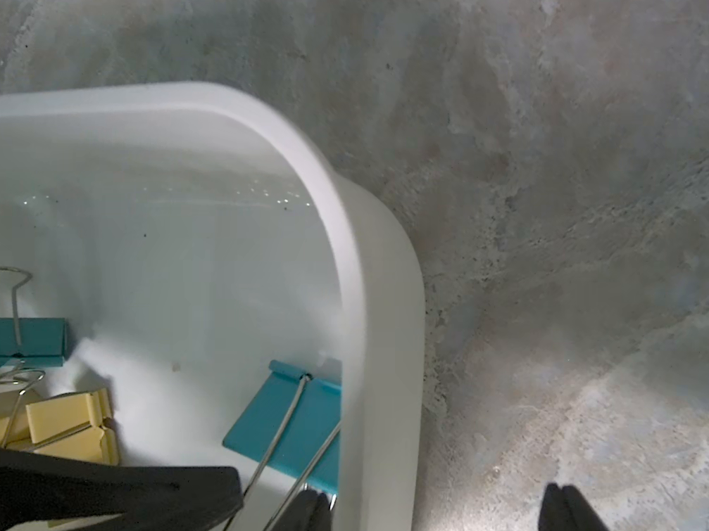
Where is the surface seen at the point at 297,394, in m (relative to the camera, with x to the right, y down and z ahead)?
(-0.019, 0.044, 0.172)

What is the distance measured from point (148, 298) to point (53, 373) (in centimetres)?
6.8

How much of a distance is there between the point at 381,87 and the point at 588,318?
103 millimetres

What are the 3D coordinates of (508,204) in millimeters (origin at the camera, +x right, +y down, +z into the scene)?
(51, -18, 151)

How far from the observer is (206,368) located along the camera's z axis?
0.197 m

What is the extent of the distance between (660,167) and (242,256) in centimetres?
14.6

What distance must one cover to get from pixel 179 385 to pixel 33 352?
0.078 metres

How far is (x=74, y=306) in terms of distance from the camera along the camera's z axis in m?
0.234

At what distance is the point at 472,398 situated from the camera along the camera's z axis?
0.149 m

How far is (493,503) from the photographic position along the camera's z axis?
14.1 cm

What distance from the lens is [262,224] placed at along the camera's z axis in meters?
0.188

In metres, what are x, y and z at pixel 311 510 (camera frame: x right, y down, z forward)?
(-0.006, 0.036, 0.072)

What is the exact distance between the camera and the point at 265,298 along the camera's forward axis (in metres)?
0.186

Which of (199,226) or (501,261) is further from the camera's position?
(199,226)

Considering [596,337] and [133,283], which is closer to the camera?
[596,337]

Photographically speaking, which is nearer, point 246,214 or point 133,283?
point 246,214

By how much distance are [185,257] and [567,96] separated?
15.3cm

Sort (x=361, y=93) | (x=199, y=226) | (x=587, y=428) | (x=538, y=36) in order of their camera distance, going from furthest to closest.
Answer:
(x=199, y=226) → (x=361, y=93) → (x=538, y=36) → (x=587, y=428)

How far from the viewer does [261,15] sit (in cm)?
20.4

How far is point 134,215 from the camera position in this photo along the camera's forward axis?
219 mm

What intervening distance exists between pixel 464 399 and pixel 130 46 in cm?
20.6

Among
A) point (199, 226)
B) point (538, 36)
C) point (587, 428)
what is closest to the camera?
point (587, 428)

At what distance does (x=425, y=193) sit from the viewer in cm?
16.5
